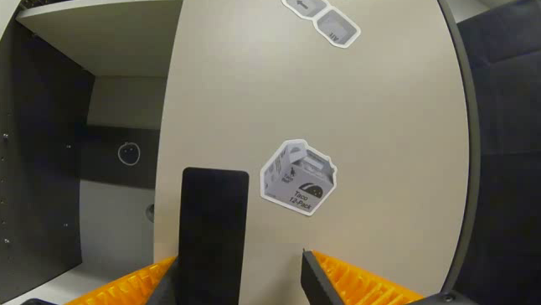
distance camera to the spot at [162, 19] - 25.6 cm
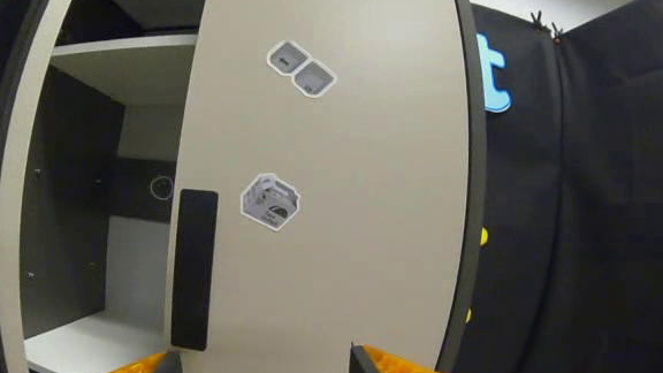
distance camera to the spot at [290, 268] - 28.9 cm
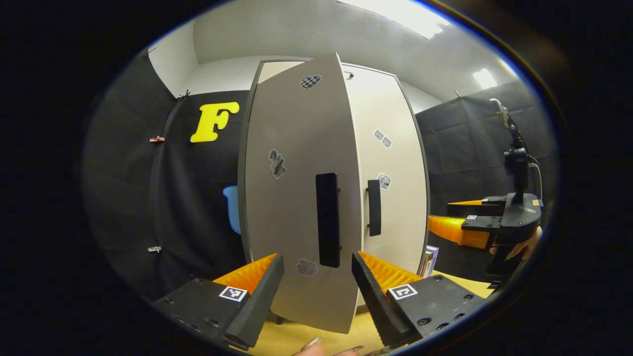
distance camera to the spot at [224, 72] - 111.7 cm
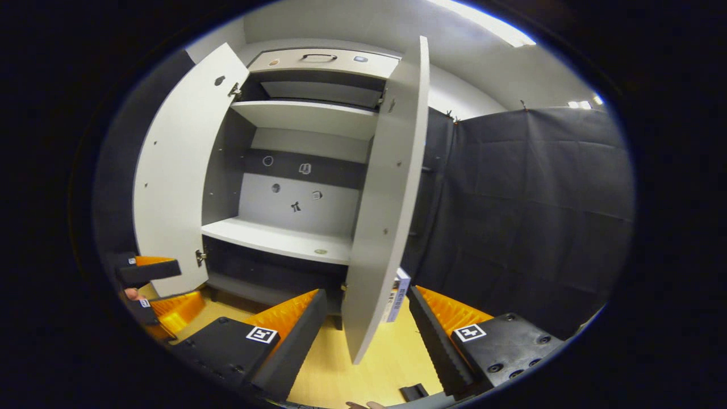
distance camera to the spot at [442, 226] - 100.7 cm
